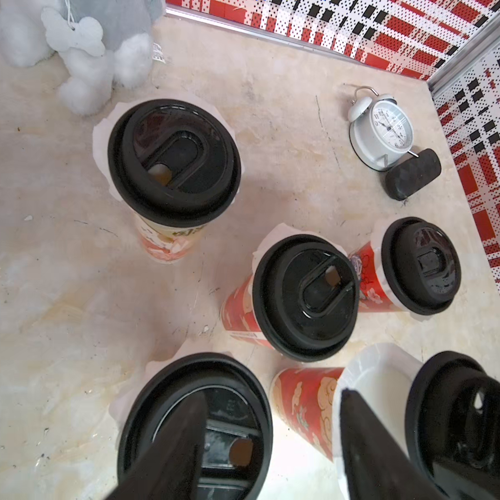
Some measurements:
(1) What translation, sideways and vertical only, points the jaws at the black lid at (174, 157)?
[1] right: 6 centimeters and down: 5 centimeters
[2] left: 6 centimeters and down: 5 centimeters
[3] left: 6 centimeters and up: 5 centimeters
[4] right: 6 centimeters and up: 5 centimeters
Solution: [3] left: 6 centimeters and up: 5 centimeters
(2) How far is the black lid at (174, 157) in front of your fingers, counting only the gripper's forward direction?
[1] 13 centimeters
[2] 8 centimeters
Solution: [1] 13 centimeters
